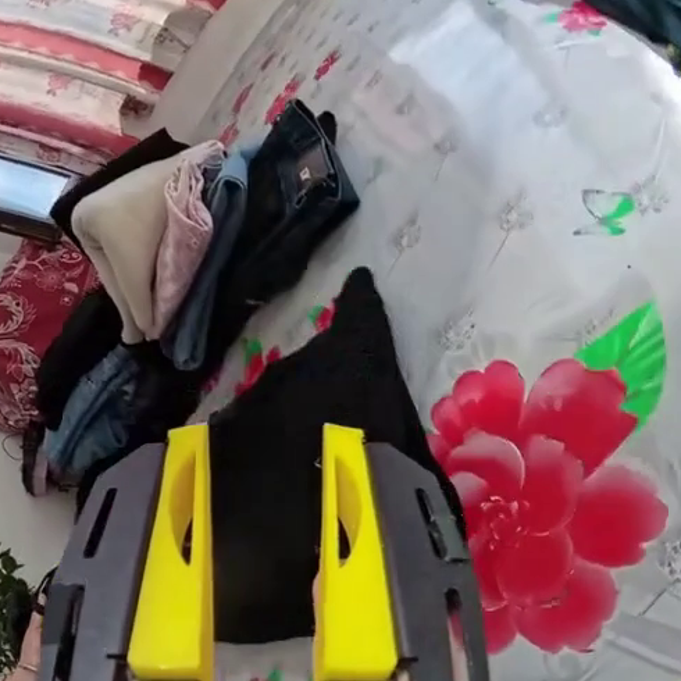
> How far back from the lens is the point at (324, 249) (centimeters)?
That's 63.0 cm.
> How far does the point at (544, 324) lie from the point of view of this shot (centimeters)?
Estimated at 32.5 cm.
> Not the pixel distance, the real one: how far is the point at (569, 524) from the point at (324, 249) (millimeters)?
Somewhere around 507 mm.
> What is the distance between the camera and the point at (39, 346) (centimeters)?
121.3 cm from the camera.
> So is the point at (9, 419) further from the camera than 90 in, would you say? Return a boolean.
false
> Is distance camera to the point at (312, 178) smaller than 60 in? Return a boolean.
true
